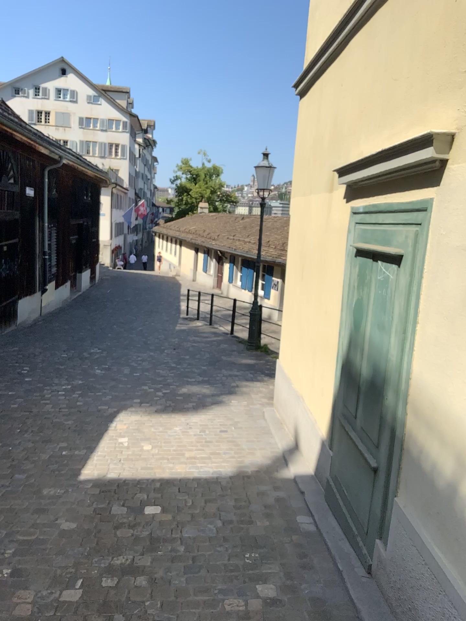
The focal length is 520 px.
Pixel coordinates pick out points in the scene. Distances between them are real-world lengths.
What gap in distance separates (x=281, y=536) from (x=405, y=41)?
2758 millimetres

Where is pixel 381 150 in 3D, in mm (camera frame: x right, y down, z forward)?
(766, -825, 2717)

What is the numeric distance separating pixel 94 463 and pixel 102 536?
1215 mm

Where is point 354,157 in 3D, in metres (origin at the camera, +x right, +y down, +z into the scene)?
(0.76, -0.95, 3.28)

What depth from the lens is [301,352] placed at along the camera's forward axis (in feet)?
15.4

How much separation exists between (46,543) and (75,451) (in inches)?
59.2

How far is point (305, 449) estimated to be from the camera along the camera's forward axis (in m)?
4.24

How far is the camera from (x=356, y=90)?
3455 mm

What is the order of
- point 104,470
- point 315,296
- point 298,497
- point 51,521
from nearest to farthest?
point 51,521
point 298,497
point 104,470
point 315,296

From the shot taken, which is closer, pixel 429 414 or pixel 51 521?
pixel 429 414

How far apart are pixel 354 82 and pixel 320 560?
3000 millimetres

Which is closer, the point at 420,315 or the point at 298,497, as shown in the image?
the point at 420,315

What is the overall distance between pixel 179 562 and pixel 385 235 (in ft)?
6.56

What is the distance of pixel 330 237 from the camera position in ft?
13.0

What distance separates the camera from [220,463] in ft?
14.0

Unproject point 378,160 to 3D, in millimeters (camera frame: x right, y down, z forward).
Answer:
(764, -785, 2756)

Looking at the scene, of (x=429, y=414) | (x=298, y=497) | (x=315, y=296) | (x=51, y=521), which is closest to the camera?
(x=429, y=414)

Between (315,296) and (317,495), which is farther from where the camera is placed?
(315,296)

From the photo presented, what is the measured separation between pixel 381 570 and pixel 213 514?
1.21m

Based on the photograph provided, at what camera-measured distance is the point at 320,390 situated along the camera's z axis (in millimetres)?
4031

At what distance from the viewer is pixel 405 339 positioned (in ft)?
7.70

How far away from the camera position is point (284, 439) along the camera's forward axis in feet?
15.8

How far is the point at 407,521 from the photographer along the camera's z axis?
2.22 metres
